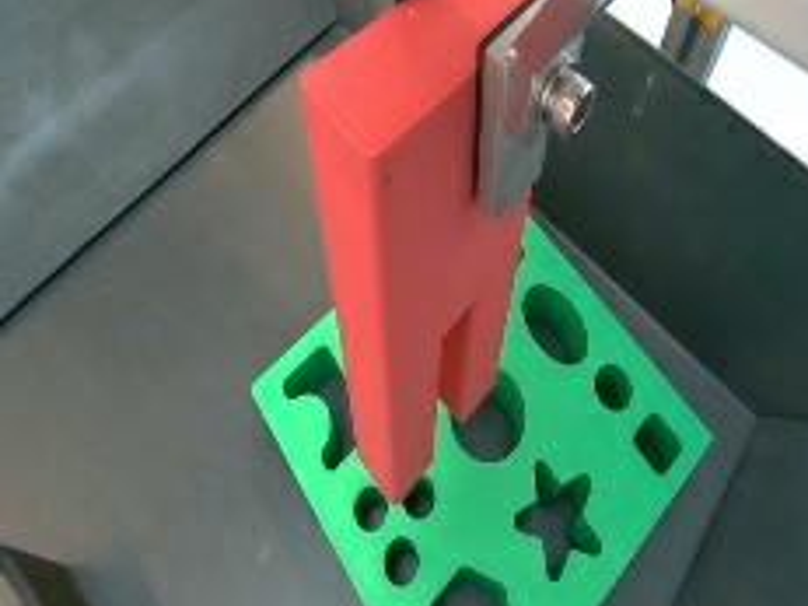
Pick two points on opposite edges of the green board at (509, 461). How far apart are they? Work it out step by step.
Actual size ≈ 23.9 cm
Opposite edges: (340, 552), (664, 379)
Size in pixels = √((664 - 340)² + (552 - 379)²) = 367 px
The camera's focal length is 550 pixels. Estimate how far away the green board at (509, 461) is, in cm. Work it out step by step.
Depth = focal length × actual size / size in pixels = 550 × 23.9 / 367 = 35.8 cm
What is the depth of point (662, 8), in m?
0.468
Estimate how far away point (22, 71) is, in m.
0.450
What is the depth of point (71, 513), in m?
0.396
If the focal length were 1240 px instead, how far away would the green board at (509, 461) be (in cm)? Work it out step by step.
Depth = focal length × actual size / size in pixels = 1240 × 23.9 / 367 = 80.8 cm
